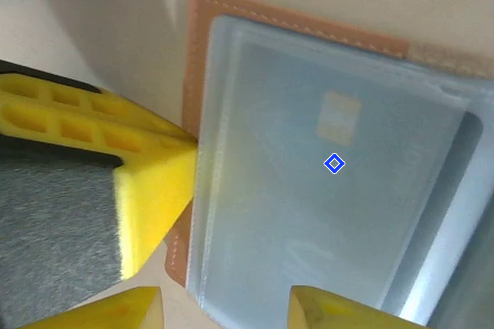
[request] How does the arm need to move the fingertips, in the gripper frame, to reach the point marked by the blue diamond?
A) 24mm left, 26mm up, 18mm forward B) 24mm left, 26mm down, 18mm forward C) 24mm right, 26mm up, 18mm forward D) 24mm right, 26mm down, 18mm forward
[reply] C
